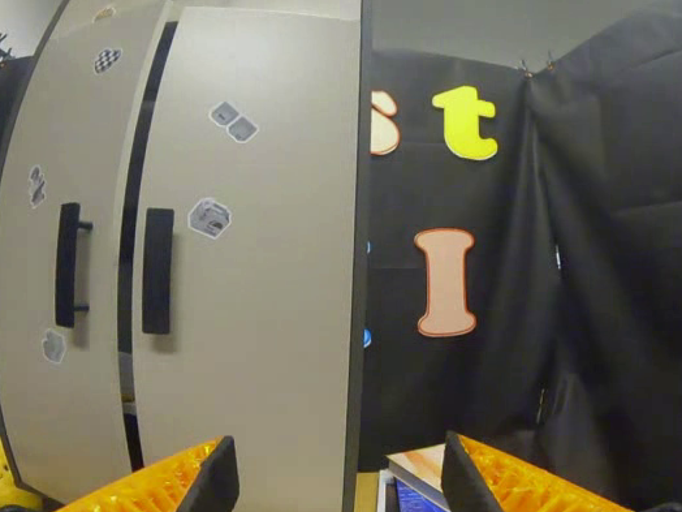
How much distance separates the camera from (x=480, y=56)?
44.25 inches

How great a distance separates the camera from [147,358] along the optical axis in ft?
1.24

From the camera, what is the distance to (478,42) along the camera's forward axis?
1124mm

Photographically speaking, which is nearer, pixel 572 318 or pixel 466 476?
pixel 466 476

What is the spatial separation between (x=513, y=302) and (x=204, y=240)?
2.967 feet

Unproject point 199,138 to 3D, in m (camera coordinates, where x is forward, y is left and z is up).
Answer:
(0.407, 0.149, 0.142)

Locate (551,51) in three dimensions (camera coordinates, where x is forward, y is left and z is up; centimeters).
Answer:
(108.1, -68.5, 76.7)

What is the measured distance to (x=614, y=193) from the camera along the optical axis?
2.531 feet

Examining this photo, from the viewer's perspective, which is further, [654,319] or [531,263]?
[531,263]

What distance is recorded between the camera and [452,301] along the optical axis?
3.478 feet

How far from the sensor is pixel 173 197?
394 mm

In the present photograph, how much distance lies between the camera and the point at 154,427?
0.38 metres

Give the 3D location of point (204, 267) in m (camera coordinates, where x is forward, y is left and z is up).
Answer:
(0.408, 0.139, -0.013)

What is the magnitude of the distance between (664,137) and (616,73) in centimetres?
26.5

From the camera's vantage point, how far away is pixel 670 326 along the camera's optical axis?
0.59m

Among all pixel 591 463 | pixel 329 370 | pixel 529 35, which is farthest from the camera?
pixel 529 35

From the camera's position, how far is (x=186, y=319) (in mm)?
399

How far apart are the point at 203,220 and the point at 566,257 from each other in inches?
36.33

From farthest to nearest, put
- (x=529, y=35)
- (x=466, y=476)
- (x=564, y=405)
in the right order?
(x=529, y=35) > (x=564, y=405) > (x=466, y=476)

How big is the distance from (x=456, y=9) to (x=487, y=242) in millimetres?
896

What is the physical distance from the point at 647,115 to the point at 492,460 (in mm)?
919

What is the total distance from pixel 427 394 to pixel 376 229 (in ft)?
1.66

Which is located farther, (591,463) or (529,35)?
(529,35)
